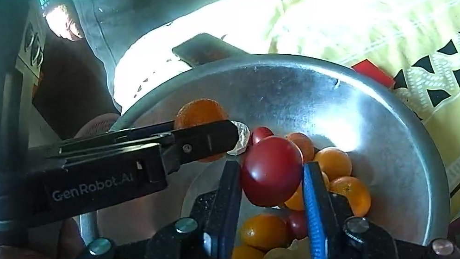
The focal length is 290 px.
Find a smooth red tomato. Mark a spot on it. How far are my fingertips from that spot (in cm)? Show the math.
Where the fingertips would meet: pixel (269, 181), depth ~ 12.9 cm
Smooth red tomato: pixel (273, 163), depth ~ 11.2 cm
Forward = object depth - fingertip depth = 11.2 - 12.9 = -1.7 cm
Right of the fingertips ~ 0.1 cm
Down from the fingertips ~ -1.2 cm
Total distance = sqrt(forward**2 + right**2 + down**2) = sqrt((-1.7)**2 + 0.1**2 + (-1.2)**2) = 2.1 cm
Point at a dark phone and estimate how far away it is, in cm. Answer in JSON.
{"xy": [203, 48], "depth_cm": 47.7}
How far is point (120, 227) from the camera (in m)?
0.19
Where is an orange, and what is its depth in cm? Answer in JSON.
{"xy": [353, 188], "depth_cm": 22.8}
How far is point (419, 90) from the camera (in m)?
0.34
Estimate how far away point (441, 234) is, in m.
0.15
